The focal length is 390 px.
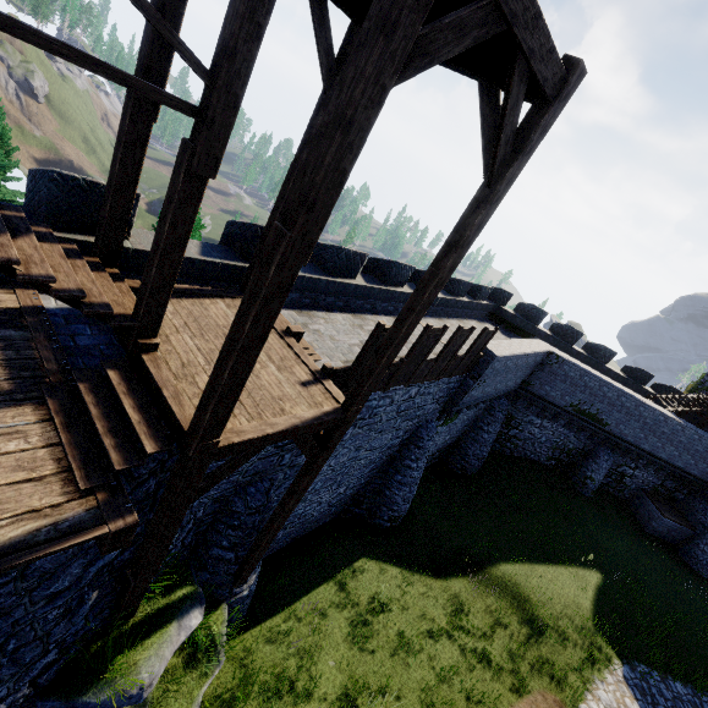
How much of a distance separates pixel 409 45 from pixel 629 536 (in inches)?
1134

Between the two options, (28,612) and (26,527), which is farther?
(28,612)

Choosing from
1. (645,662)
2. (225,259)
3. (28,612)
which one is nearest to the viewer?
(28,612)

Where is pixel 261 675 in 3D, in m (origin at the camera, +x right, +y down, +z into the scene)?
(-2.32, 8.08, 9.85)

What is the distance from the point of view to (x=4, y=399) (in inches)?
200

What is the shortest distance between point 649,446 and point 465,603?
55.3 ft

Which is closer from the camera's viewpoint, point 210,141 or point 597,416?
point 210,141

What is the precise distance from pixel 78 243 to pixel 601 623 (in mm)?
21404

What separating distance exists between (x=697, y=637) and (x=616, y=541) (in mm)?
4886

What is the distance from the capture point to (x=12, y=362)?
5555 mm

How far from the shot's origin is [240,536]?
9.34 m

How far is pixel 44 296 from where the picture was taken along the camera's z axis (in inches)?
272

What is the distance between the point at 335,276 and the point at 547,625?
1531 cm

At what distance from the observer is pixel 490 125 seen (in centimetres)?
548

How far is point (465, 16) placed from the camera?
3.34 meters

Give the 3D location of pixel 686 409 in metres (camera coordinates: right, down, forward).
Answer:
(20.53, 3.41, 23.54)

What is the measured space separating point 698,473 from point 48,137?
10615cm

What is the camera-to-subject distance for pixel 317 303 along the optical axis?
40.1ft

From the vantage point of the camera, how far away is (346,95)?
10.3 feet

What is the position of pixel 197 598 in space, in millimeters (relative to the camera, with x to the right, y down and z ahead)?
(-3222, 5059, 8152)

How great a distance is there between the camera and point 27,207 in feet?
22.8

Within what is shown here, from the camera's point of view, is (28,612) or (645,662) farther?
(645,662)

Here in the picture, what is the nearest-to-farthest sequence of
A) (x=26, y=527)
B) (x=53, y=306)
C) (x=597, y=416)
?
(x=26, y=527) < (x=53, y=306) < (x=597, y=416)
